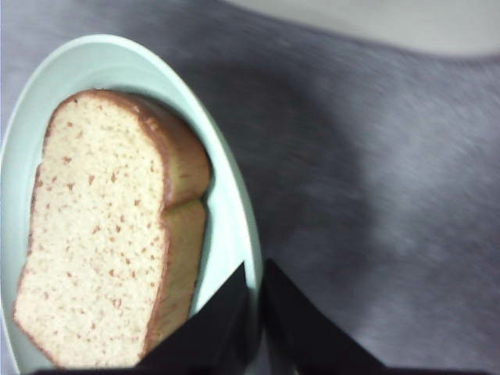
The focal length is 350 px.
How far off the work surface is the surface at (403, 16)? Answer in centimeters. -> 3.7
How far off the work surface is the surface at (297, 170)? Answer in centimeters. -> 0.0
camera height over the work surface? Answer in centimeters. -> 15.4
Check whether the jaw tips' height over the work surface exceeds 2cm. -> yes
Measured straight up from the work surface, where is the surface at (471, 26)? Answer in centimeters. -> 3.3
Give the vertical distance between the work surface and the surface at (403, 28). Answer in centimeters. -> 3.2
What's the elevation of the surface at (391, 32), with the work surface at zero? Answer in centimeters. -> 3.0
